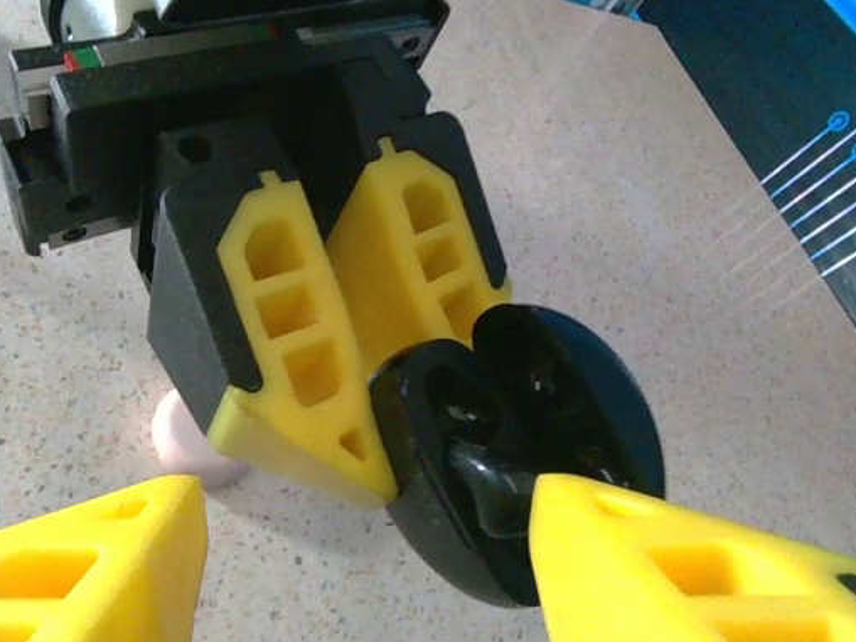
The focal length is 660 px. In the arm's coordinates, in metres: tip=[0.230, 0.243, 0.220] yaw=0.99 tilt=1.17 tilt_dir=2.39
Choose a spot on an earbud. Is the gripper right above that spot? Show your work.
Earbud: at (491, 487)
Where the gripper would land: below the image
Gap right in the image ~ 0.021 m
Gap up in the image ~ 0.007 m
Image right, in the arm's axes = (cos(yaw), sin(yaw)) = (cos(0.99), sin(0.99)) = (0.549, 0.836)
Image up, in the arm's axes = (-sin(yaw), cos(yaw)) = (-0.836, 0.549)
Move = gap right * image right + gap up * image up = 0.021 * (0.549, 0.836) + 0.007 * (-0.836, 0.549) = (0.006, 0.021) m
Goal = tip + move = (0.230, 0.243) + (0.006, 0.021) = (0.236, 0.264) m
Distance to move = sqrt(0.006**2 + 0.021**2) = 0.022 m
Lined up (within 0.02 m)? 0.022 >= 0.02, so no
